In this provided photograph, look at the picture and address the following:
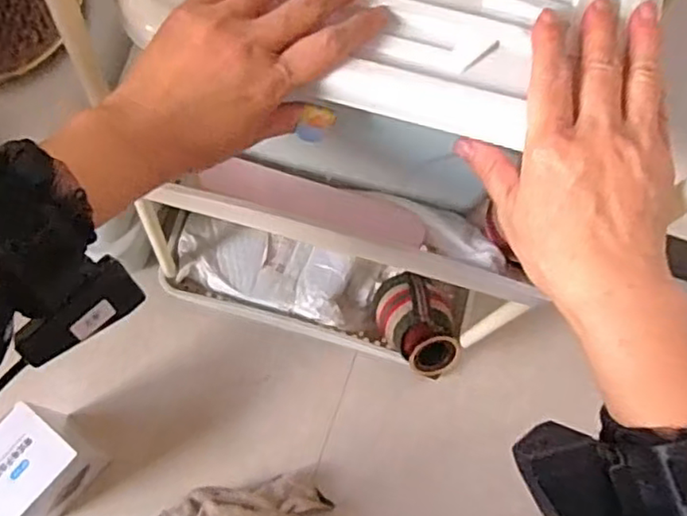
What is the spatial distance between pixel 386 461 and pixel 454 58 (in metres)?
0.519

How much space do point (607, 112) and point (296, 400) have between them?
1.704ft

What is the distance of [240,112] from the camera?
329 millimetres

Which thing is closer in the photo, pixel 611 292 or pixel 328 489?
pixel 611 292

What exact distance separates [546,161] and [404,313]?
37.7 cm

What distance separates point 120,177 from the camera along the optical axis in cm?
29.5

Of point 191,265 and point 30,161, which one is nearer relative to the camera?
point 30,161

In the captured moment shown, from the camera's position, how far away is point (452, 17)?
0.373 m

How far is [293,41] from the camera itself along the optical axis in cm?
33.5

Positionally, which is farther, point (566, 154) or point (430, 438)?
point (430, 438)

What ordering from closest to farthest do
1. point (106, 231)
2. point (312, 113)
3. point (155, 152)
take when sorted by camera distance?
point (155, 152) < point (312, 113) < point (106, 231)

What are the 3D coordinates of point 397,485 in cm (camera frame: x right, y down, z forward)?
(6.1, 27.4, 74.4)

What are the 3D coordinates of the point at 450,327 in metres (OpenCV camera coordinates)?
(0.107, 0.077, 0.694)

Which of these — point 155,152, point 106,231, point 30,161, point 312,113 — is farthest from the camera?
point 106,231

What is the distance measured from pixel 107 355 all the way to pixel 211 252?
18.3 centimetres

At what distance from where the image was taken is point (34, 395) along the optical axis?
0.679 meters

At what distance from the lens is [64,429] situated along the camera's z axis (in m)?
0.699

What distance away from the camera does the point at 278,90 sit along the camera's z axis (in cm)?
33.6

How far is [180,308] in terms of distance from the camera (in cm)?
75.7

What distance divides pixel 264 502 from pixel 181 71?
1.684 feet

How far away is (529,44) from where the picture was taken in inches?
14.45

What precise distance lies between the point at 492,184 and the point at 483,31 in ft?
0.268

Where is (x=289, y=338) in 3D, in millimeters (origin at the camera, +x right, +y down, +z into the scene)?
(-71, 102, 774)
